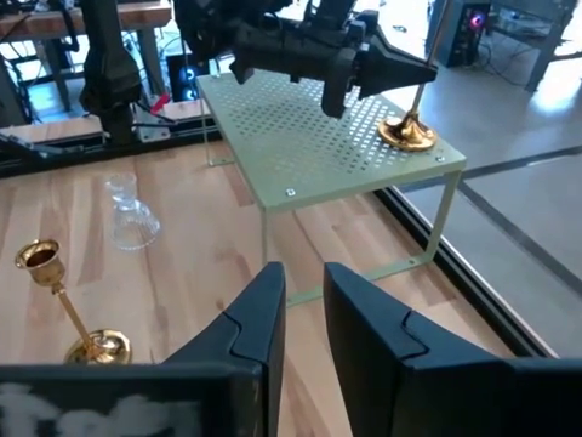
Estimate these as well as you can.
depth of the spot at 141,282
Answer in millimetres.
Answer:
Approximately 479 mm
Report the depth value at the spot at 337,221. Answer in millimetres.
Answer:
Approximately 573 mm
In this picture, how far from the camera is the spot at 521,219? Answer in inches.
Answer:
Approximately 74.2 in
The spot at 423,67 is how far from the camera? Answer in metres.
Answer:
Approximately 0.394 m
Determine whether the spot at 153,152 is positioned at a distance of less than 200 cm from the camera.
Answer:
Yes
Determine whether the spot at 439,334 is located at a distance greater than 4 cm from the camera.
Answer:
Yes
